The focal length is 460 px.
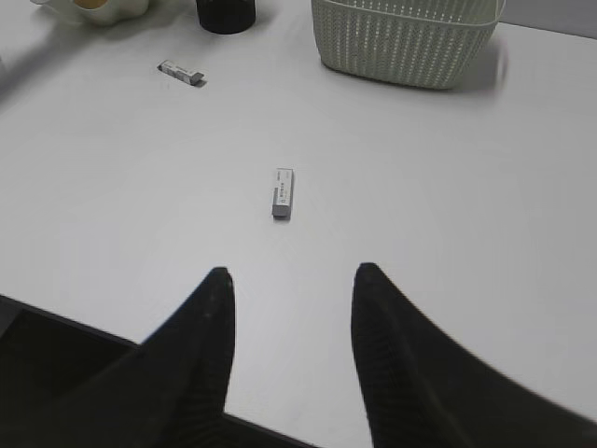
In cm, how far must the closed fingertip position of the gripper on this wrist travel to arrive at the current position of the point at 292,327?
23.3

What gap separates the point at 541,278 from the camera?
0.373 meters

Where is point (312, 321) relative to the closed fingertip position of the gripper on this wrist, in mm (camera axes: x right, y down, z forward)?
(10, 62, 227)

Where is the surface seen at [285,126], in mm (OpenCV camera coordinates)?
(-15, -85, 484)

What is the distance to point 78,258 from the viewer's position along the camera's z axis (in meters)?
0.382

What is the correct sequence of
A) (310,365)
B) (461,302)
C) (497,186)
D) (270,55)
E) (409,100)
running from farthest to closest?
(270,55)
(409,100)
(497,186)
(461,302)
(310,365)

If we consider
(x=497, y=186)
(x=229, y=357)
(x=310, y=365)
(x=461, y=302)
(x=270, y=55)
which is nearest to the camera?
(x=229, y=357)

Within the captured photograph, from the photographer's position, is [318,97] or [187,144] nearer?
[187,144]

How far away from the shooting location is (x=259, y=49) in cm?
57.0

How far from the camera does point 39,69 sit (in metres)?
0.541

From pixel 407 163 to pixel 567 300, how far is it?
180mm

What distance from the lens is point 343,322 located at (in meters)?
0.347

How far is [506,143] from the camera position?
0.470 metres

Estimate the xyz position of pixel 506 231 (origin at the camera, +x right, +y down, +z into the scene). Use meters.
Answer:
(0.179, 0.021, 0.402)

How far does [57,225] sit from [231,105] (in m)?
0.214

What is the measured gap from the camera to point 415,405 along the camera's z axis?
0.070 m

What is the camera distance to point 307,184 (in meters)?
0.434

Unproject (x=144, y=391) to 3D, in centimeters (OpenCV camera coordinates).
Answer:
(-2.3, 2.7, 6.8)

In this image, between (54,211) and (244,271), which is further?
(54,211)

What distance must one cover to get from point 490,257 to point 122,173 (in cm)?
34.2

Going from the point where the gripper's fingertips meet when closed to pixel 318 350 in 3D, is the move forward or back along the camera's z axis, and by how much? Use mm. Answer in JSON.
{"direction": "forward", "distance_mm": 213}

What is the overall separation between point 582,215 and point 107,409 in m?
0.448

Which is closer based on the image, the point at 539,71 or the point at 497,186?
the point at 497,186

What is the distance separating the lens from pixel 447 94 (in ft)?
1.697

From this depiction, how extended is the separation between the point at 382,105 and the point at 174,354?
0.463 metres

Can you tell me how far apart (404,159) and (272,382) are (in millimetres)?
249

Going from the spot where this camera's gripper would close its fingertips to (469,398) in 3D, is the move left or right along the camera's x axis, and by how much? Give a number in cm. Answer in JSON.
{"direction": "right", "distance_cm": 2.5}
